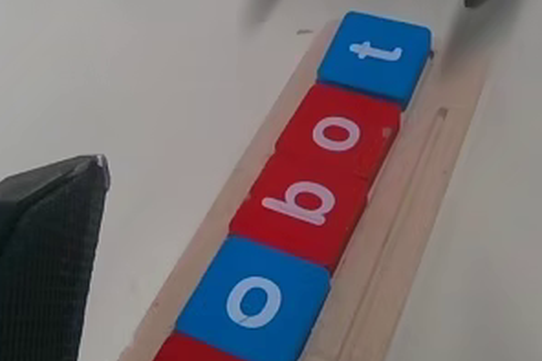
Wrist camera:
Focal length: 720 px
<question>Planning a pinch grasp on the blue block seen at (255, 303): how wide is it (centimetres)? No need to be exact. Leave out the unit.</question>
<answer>3</answer>
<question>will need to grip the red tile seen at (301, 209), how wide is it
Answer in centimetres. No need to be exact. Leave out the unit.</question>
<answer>3</answer>
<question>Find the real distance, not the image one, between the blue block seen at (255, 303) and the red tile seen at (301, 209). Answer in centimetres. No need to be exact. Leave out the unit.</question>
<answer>3</answer>
